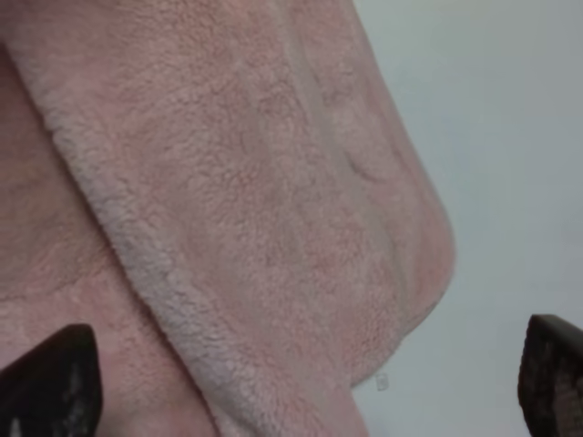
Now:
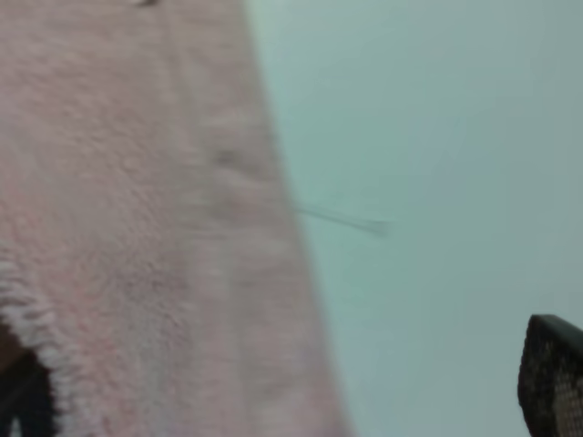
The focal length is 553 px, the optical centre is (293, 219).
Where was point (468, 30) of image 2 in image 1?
out of view
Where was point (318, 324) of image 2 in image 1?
[362, 47]
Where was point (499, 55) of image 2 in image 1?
out of view
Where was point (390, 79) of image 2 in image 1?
out of view
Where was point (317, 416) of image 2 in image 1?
[370, 122]
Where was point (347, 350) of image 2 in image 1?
[391, 71]
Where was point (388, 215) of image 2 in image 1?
out of view
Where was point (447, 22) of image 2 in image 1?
out of view
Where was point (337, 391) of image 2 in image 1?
[385, 104]
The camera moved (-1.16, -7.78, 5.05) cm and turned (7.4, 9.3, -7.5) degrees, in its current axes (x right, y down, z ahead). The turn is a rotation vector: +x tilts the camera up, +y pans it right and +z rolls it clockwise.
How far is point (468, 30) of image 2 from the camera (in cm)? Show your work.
In image 1: out of view, so can't triangulate
Depth by eye ≈ 23.5 cm
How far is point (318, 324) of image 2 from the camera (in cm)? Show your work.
In image 1: (362, 47)
Lens distortion: small
Corrected for the turn = (362, 47) rotated by (-7.4, -9.3, 7.5) degrees = (288, 128)
Disparity in y = 128 - 324 = -196 px
Pixels from centre = 128 - 219 = -91 px
Depth = (focal length × move down - pixels from centre × move ahead) / disparity = (553 × (-7.78) - (-91) × 5.05) / (-196) = (-4302.34 - (-459.55)) / (-196) = -3842.79 / (-196) = 19.6 cm
